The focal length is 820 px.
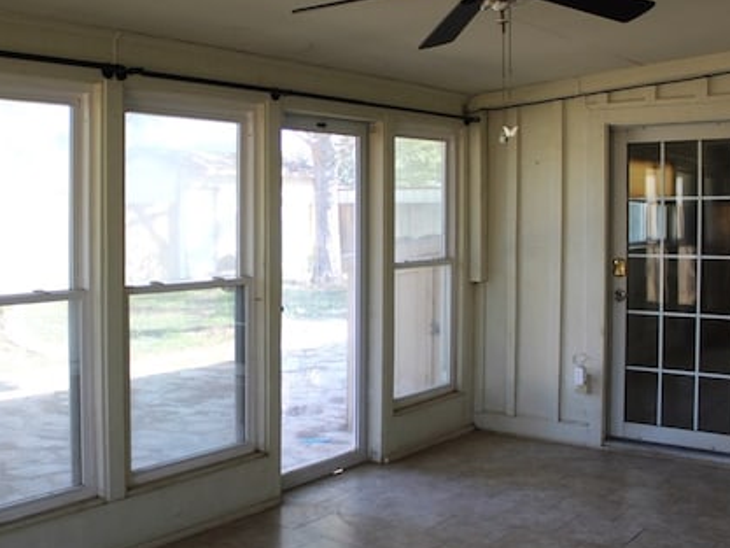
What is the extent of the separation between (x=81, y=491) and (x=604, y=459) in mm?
3403

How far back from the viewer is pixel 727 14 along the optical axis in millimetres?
4097

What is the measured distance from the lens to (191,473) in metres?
4.22

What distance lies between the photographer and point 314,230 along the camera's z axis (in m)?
5.11

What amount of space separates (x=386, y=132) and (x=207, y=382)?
2.07 meters

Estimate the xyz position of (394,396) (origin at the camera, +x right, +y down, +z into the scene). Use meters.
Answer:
(0.20, 0.83, 5.66)

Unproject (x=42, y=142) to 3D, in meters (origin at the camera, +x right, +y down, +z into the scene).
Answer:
(-1.45, -0.59, 3.57)

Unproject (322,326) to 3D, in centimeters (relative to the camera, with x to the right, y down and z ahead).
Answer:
(-27, 33, 524)

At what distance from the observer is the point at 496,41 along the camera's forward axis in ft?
14.6

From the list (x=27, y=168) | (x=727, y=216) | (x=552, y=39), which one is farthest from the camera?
(x=727, y=216)

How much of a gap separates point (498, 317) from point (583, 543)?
2.32m

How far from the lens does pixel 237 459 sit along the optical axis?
4.46 meters

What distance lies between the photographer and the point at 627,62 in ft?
17.1

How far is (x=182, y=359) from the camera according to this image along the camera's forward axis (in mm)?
4214

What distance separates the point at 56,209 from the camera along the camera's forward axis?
3645 mm

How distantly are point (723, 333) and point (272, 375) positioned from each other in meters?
2.94

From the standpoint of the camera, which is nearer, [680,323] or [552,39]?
[552,39]

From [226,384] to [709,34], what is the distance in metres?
3.20

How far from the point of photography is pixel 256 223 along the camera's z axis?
178 inches

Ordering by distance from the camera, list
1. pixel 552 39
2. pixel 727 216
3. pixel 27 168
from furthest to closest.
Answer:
1. pixel 727 216
2. pixel 552 39
3. pixel 27 168

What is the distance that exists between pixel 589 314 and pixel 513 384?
2.59 ft

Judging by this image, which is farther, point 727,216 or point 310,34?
point 727,216

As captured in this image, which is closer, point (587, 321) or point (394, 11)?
point (394, 11)
